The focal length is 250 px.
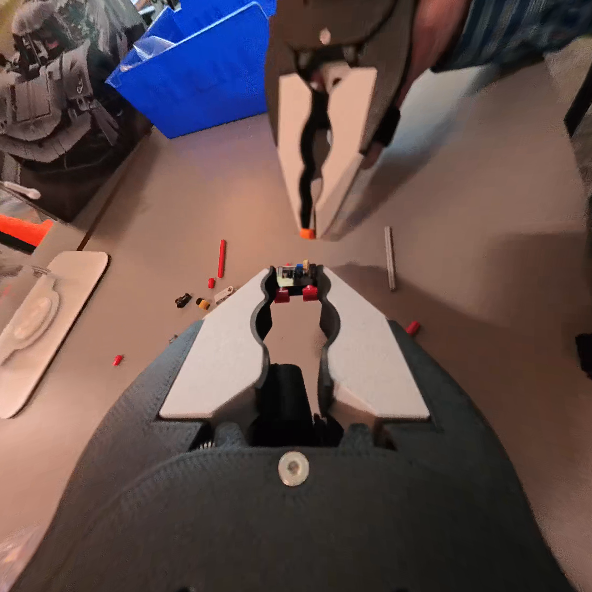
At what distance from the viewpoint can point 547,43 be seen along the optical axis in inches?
7.59

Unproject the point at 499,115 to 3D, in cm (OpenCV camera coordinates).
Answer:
(16.9, -15.0, 20.7)

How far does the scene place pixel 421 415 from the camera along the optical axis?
6.2cm

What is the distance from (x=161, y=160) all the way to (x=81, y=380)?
363 millimetres

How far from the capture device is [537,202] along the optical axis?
0.548ft

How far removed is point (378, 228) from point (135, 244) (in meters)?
0.32

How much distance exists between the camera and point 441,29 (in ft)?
0.53

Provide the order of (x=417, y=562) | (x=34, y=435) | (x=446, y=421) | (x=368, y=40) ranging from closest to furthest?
1. (x=417, y=562)
2. (x=446, y=421)
3. (x=368, y=40)
4. (x=34, y=435)

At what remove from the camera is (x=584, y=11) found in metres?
0.17

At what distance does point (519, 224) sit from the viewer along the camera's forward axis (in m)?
0.17

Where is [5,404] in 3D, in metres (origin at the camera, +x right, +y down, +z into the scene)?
(-0.344, 0.128, 0.294)

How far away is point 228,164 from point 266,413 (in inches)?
13.63

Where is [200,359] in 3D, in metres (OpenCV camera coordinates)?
(-0.030, 0.020, 0.078)

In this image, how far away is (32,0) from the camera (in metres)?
0.35

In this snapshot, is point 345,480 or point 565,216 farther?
point 565,216

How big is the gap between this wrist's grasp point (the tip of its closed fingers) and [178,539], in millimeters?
126

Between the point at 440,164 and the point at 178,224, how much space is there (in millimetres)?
300

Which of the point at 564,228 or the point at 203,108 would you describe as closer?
the point at 564,228

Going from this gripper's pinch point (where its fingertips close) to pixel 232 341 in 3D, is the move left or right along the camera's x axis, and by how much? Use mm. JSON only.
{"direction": "left", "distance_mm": 22}

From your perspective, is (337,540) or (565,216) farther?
(565,216)

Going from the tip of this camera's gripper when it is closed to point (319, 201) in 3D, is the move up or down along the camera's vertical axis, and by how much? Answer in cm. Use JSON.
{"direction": "up", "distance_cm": 5.1}

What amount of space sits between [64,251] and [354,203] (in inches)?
19.26

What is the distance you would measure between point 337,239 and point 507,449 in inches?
6.75

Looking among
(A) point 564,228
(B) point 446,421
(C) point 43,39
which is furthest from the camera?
(C) point 43,39

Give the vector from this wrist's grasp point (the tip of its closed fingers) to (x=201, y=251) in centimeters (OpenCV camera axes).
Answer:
(-10.7, -3.5, 13.1)

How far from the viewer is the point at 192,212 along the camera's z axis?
0.32m

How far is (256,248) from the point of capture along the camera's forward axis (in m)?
0.25
